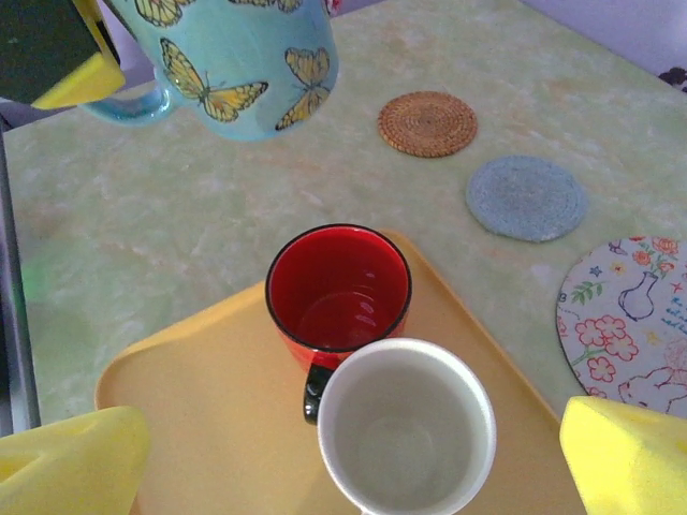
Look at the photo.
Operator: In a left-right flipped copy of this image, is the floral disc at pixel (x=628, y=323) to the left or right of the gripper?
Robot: left
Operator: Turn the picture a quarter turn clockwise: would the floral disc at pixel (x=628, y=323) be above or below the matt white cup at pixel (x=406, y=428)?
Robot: below
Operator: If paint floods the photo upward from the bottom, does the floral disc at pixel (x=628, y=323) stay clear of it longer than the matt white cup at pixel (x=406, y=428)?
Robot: yes
